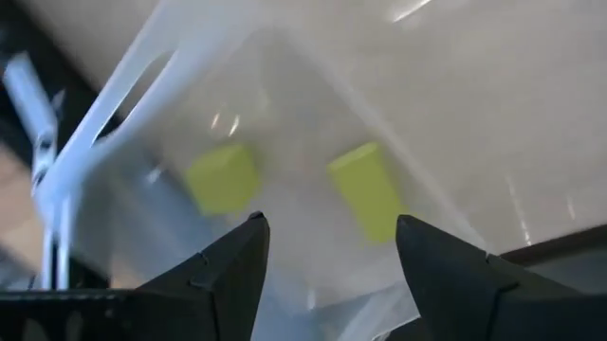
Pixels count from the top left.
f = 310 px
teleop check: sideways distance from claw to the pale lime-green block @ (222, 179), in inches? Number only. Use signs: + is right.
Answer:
-2.6
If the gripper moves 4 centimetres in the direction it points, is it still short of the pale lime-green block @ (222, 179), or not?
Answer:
yes
